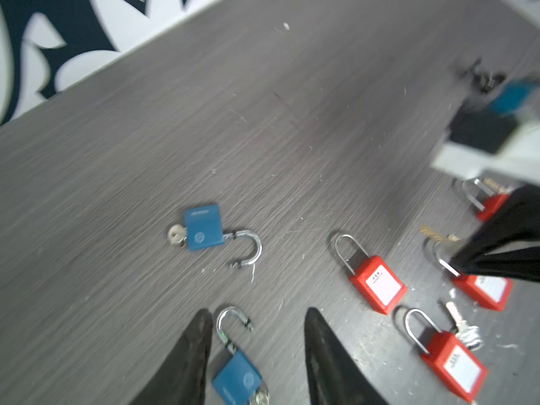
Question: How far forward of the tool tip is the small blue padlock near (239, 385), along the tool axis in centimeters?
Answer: 5.6 cm along the approach axis.

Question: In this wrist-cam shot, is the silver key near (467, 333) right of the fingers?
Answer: yes

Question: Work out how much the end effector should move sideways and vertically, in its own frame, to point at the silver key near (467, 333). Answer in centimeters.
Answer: The sideways and vertical offset from the gripper's axis to the silver key near (467, 333) is 24.5 cm to the right and 16.4 cm down.

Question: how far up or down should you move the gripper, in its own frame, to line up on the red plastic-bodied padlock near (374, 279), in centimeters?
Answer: The TCP, moving up or down in the gripper frame to center on the red plastic-bodied padlock near (374, 279), needs to go 10.3 cm down.

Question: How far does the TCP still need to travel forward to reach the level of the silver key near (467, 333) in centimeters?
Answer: 10.0 cm more.

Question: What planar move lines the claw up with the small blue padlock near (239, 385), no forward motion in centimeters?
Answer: Needs 1.5 cm to the left and 16.6 cm down to point at the small blue padlock near (239, 385).

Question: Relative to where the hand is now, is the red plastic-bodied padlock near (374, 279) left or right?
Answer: My answer: right.

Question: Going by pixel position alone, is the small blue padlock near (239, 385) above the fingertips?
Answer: No.

